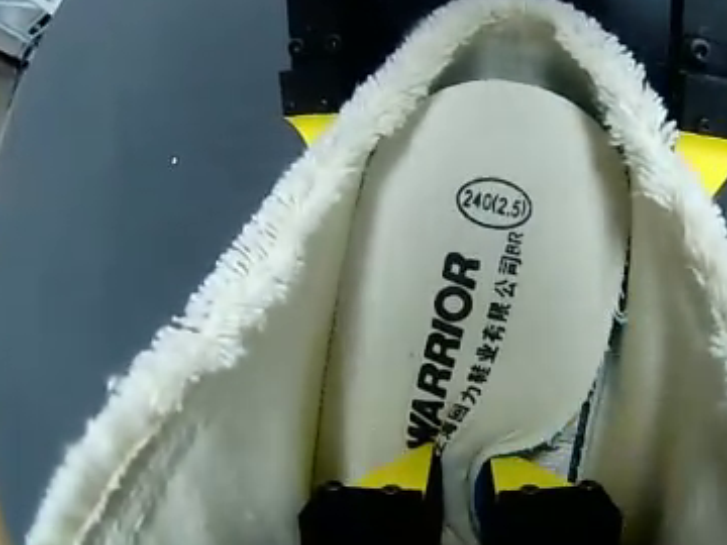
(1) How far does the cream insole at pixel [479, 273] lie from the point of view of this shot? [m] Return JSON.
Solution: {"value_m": 0.095}
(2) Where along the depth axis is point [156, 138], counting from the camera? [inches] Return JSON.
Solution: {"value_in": 6.7}
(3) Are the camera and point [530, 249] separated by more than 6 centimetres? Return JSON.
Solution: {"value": true}
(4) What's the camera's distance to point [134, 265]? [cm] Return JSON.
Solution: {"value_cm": 16.5}
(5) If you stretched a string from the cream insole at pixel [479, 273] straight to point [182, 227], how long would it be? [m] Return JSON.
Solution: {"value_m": 0.117}
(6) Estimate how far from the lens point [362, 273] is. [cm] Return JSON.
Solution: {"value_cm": 10.2}
